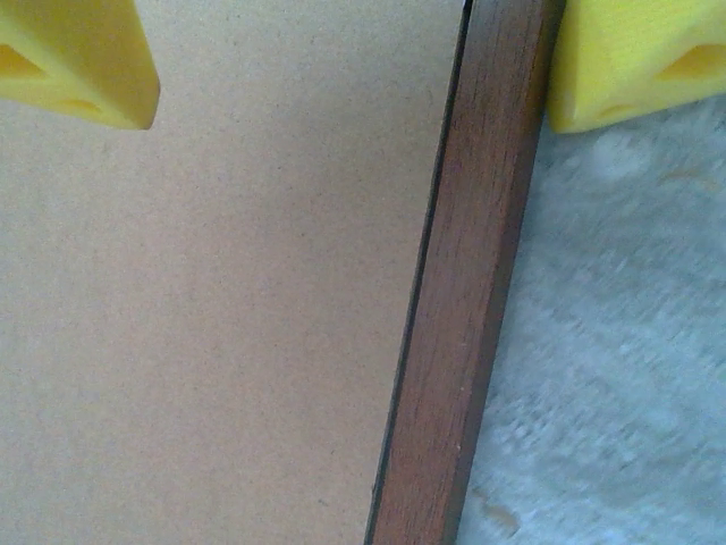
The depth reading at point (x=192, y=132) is 15.4 centimetres.
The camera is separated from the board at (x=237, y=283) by 14.3 centimetres.
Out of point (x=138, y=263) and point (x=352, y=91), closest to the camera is point (x=352, y=91).
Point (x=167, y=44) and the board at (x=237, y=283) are 9.4 centimetres apart.
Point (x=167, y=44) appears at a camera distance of 16.2 centimetres.
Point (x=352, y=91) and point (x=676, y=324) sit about 9.4 centimetres from each other.
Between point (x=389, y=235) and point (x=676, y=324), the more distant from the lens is point (x=389, y=235).
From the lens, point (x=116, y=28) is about 7.8 centimetres away.
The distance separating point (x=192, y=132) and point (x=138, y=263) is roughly 5.4 centimetres.
